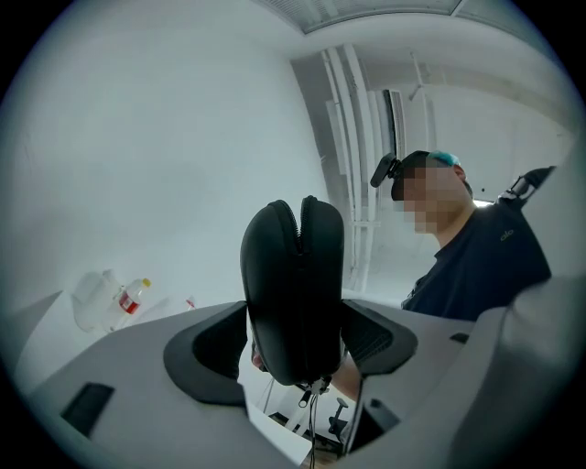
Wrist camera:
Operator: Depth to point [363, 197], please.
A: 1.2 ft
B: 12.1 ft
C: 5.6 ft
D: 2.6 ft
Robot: C
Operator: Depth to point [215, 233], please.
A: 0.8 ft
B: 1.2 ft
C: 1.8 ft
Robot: C
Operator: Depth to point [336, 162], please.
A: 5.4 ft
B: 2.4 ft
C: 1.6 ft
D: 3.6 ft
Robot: A
